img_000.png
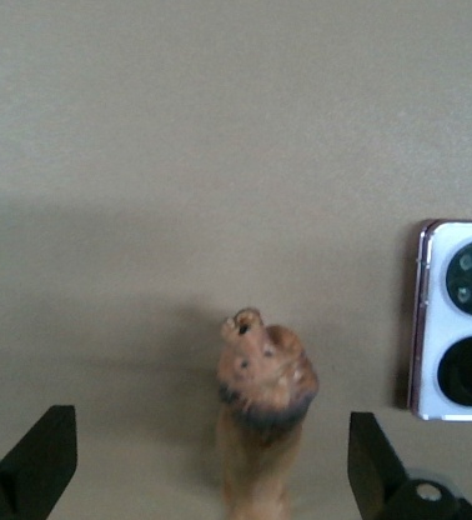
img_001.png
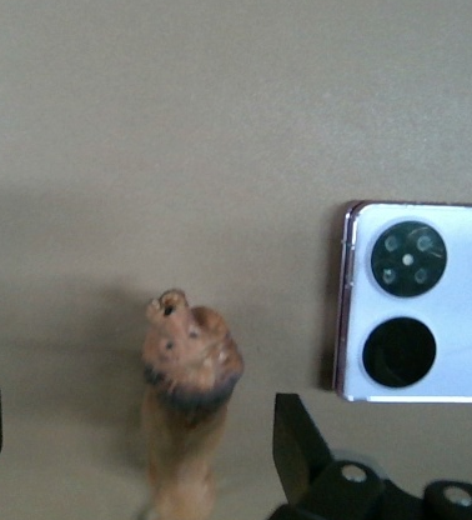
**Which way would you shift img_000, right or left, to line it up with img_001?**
left

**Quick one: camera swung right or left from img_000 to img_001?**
right

